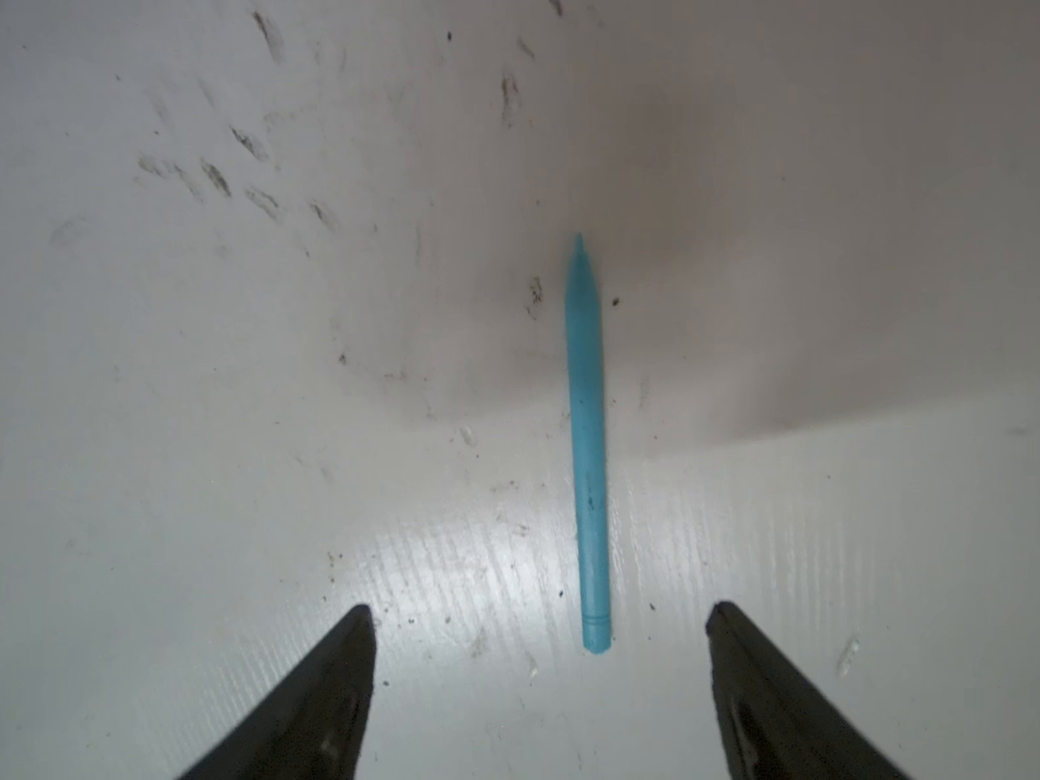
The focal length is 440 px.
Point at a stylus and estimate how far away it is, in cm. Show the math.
Location: (587, 440)
Opposite edges: (578, 234), (598, 654)
Span in pixels = sqrt((598 - 578)^2 + (654 - 234)^2) = 420 px
True span: about 12.0 cm
Depth = focal length * true span / span in pixels = 440 * 12.0 / 420 = 12.6 cm
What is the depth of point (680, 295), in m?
0.116
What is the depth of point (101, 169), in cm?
11.8
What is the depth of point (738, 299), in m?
0.115
